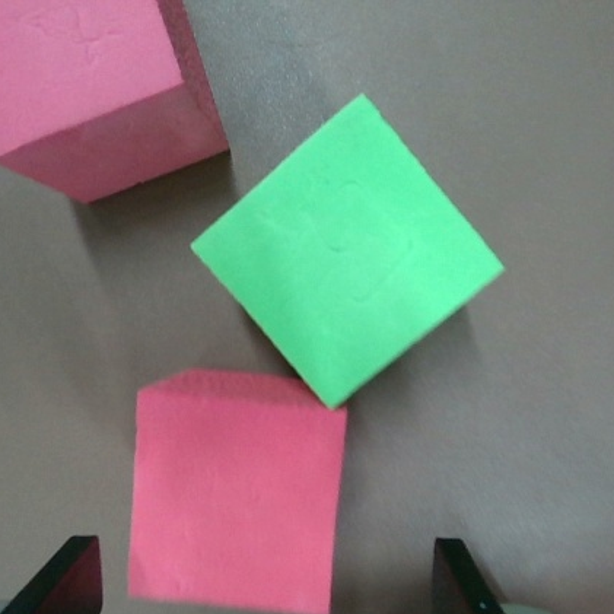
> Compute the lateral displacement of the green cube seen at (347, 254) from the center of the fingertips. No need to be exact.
Best guess: 2 centimeters to the right.
